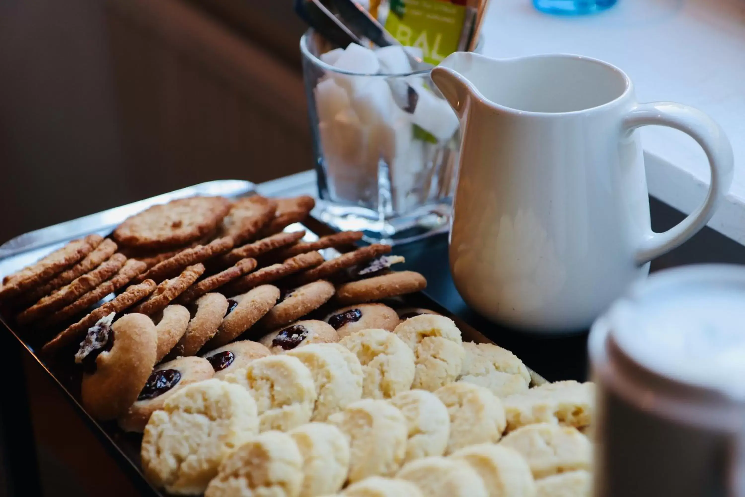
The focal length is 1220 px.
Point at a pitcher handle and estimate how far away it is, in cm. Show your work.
Location: (715, 163)
Endpoints: (682, 242), (685, 105)
Size in pixels = √((685 - 682)² + (242 - 105)²) = 137 px
Actual size ≈ 5.6 cm
Distance = focal length · actual size / size in pixels = 1220 · 5.6 / 137 = 49.9 cm
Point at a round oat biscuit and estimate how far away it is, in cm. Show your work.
Location: (172, 222)
Endpoints: (114, 238), (229, 207)
Size in pixels = √((229 - 114)² + (238 - 207)²) = 119 px
Actual size ≈ 6.2 cm
Distance = focal length · actual size / size in pixels = 1220 · 6.2 / 119 = 63.6 cm
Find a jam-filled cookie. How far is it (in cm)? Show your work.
Location: (116, 363)
Endpoints: (96, 418), (134, 313)
Size in pixels = √((134 - 96)² + (418 - 313)²) = 112 px
Actual size ≈ 4.7 cm
Distance = focal length · actual size / size in pixels = 1220 · 4.7 / 112 = 51.2 cm
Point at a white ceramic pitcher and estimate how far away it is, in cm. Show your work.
Location: (559, 186)
Endpoints: (557, 329), (562, 57)
Size in pixels = √((562 - 557)² + (329 - 57)²) = 272 px
Actual size ≈ 11.6 cm
Distance = focal length · actual size / size in pixels = 1220 · 11.6 / 272 = 52.0 cm
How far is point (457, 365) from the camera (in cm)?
51.3
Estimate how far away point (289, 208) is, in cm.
65.8
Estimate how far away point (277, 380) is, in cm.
49.3
